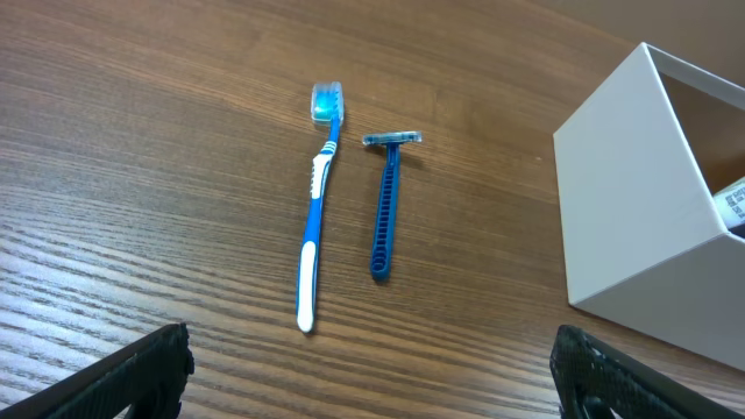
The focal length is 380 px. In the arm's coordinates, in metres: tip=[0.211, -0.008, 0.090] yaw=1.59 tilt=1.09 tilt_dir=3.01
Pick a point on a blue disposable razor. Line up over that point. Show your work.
Blue disposable razor: pixel (391, 140)
Going straight down, the gripper lands at: (305, 403)
Offset right in the image: about 0.041 m
Offset up in the image: about 0.173 m
Image right, in the arm's axes = (cos(yaw), sin(yaw)) = (cos(1.59), sin(1.59)) = (-0.019, 1.000)
Image up, in the arm's axes = (-sin(yaw), cos(yaw)) = (-1.000, -0.019)
Move = offset right * image right + offset up * image up = 0.041 * (-0.019, 1.000) + 0.173 * (-1.000, -0.019) = (-0.174, 0.038) m
Target = tip + move = (0.211, -0.008) + (-0.174, 0.038) = (0.037, 0.030) m
Length of the move = sqrt((-0.174)^2 + 0.038^2) = 0.178 m
Lined up before the move (within 0.02 m)? 0.178 >= 0.02, so no
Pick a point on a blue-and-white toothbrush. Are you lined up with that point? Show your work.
Blue-and-white toothbrush: pixel (327, 104)
Going straight down, the gripper lands at: (305, 403)
Offset right in the image: about -0.008 m (as if seen from straight overhead; perspective puts the point's pixel right of the landing spot)
Offset up in the image: about 0.198 m
Image right, in the arm's axes = (cos(yaw), sin(yaw)) = (cos(1.59), sin(1.59)) = (-0.019, 1.000)
Image up, in the arm's axes = (-sin(yaw), cos(yaw)) = (-1.000, -0.019)
Move = offset right * image right + offset up * image up = -0.008 * (-0.019, 1.000) + 0.198 * (-1.000, -0.019) = (-0.198, -0.012) m
Target = tip + move = (0.211, -0.008) + (-0.198, -0.012) = (0.013, -0.020) m
Length of the move = sqrt((-0.198)^2 + (-0.012)^2) = 0.198 m
Lined up (within 0.02 m)? 0.198 >= 0.02, so no
